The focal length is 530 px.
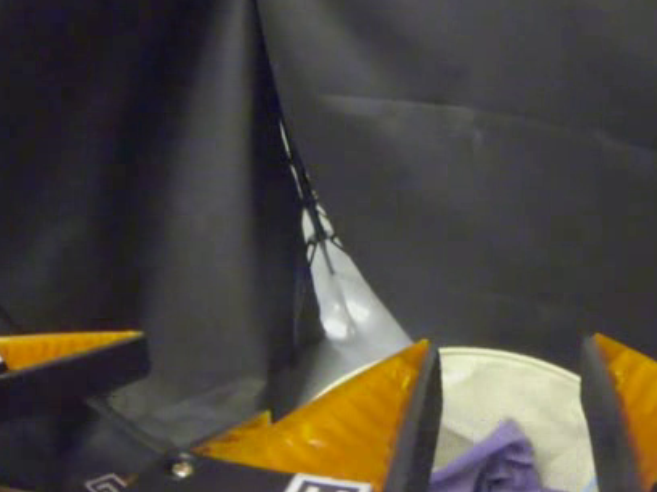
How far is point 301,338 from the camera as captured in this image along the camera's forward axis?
41.51 inches

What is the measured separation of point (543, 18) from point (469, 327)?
562mm

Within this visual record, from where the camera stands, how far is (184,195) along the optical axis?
0.754 metres

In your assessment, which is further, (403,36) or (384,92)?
(384,92)

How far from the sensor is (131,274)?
2.510 ft

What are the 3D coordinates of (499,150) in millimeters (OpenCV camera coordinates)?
(192, -121, 546)

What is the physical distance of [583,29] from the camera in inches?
15.58

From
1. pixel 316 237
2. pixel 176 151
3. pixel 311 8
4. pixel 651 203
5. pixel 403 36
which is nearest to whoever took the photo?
pixel 651 203

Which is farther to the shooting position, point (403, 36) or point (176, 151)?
point (176, 151)

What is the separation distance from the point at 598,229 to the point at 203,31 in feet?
1.933

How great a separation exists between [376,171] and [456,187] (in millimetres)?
125

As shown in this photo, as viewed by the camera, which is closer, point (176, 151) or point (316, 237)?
point (176, 151)

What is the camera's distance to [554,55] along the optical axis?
0.432m

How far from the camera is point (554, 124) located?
0.480 metres

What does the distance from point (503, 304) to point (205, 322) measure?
492mm

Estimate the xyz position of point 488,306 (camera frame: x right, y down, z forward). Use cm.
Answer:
(23.2, 10.7, 74.3)

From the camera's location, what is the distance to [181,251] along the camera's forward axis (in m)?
0.794

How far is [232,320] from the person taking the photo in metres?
0.902

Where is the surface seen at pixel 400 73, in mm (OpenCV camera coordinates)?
(78, -228, 567)

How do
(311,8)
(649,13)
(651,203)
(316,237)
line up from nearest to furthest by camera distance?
(649,13)
(651,203)
(311,8)
(316,237)

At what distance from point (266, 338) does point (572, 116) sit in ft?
2.342

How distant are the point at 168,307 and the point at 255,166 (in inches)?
11.87

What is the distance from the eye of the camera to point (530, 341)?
2.438 feet
